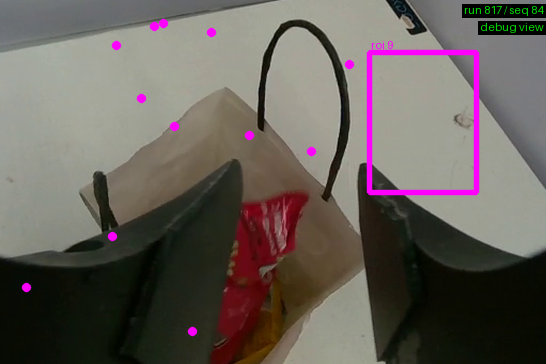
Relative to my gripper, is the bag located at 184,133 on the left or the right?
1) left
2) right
1
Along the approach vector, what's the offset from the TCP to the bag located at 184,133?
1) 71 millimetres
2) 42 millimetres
1
